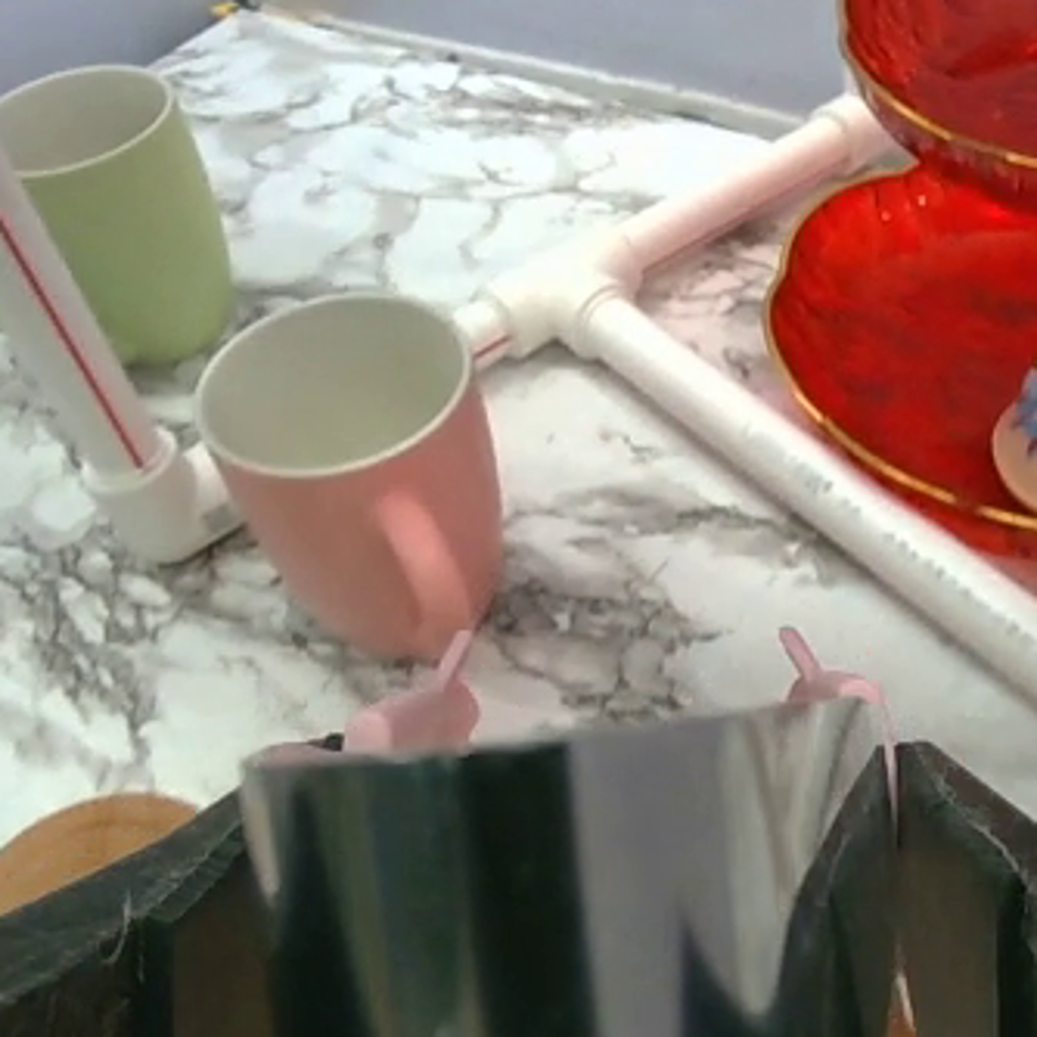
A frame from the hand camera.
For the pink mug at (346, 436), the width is 7.7 cm.
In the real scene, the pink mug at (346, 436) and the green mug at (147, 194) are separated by 15.2 cm, point to point.
